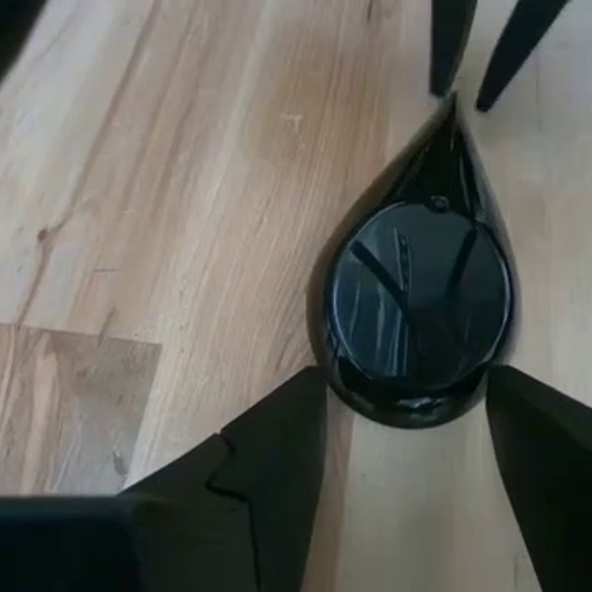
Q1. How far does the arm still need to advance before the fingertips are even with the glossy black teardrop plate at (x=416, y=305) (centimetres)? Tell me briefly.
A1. About 1.0 centimeters.

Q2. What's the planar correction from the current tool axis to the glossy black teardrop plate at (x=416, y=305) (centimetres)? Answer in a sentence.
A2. Slide 0.2 centimeters right and 1.6 centimeters up.

